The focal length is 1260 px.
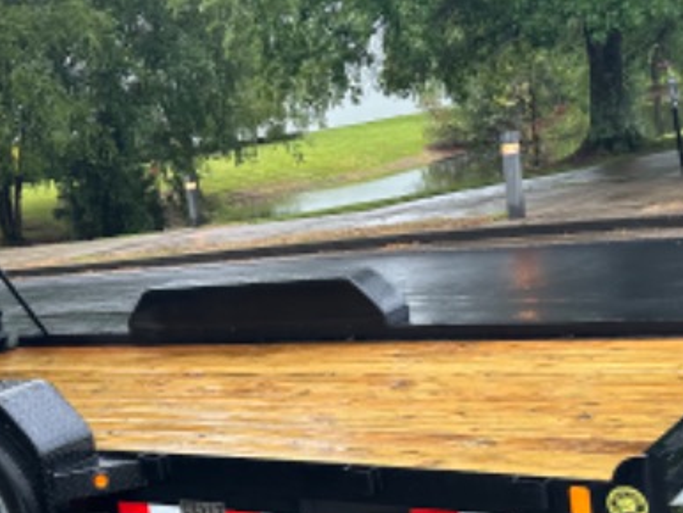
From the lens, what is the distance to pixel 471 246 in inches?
645

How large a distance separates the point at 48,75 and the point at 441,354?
78.0 feet

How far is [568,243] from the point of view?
1523 centimetres

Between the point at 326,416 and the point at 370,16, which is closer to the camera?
the point at 326,416

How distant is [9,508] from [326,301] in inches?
83.0

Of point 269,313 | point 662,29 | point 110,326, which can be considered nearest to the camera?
point 269,313

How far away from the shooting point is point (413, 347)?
586cm

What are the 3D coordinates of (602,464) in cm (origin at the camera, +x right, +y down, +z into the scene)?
(74, 59, 358)

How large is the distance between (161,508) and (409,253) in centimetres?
1213

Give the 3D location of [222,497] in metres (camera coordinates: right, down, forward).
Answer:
(-0.41, 0.82, 4.24)

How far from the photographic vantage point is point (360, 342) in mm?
6128

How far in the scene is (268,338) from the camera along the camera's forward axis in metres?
6.42

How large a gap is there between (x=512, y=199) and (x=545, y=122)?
21233mm

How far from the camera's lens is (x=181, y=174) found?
32492mm

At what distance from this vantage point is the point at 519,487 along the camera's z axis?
354cm

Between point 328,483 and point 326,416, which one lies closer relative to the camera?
point 328,483

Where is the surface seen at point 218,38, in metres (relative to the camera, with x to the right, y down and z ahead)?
(-2.96, -5.21, 30.62)

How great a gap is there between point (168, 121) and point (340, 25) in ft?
38.8

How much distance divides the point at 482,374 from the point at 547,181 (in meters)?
17.0

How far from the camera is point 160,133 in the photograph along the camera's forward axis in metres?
31.0

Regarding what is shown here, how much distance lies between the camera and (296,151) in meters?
35.4

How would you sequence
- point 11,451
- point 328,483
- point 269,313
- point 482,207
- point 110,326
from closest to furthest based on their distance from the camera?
1. point 328,483
2. point 11,451
3. point 269,313
4. point 110,326
5. point 482,207

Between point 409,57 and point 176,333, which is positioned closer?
point 176,333
